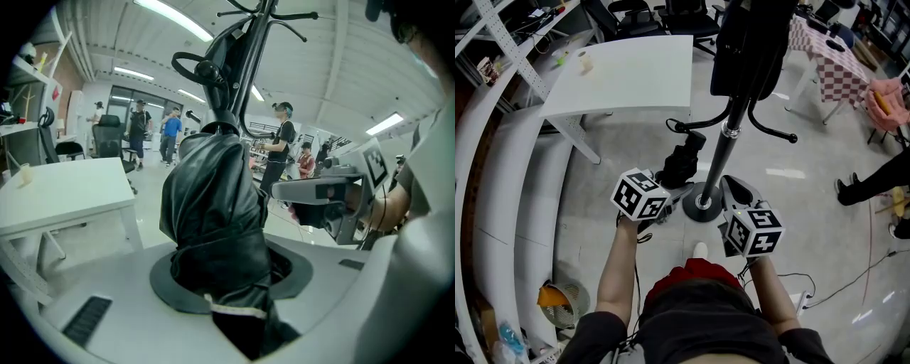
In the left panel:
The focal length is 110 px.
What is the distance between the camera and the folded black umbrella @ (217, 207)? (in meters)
About 0.069 m from the camera.
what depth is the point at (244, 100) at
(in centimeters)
Maybe 18.8 cm.
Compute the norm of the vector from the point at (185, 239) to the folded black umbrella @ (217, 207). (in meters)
About 0.034 m, straight-line.
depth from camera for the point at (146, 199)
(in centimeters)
About 137.8 cm from the camera.
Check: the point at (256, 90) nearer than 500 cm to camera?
Yes
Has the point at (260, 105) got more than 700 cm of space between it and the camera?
No
